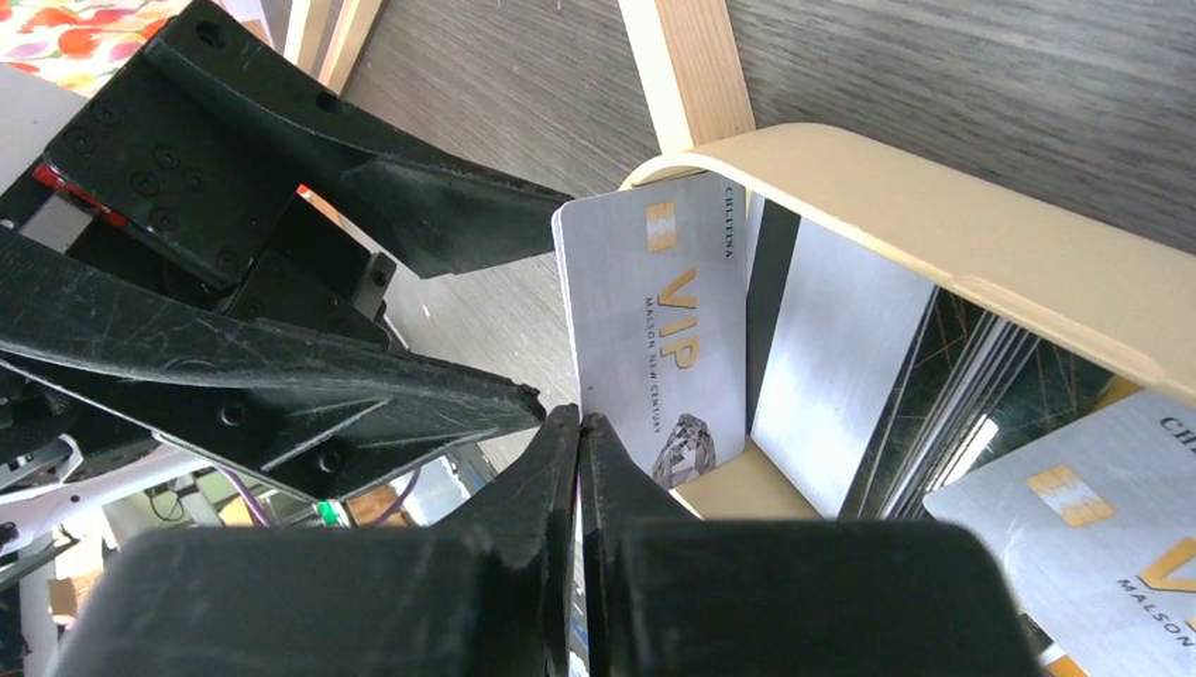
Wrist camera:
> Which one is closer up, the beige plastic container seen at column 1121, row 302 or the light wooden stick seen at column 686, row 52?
the beige plastic container
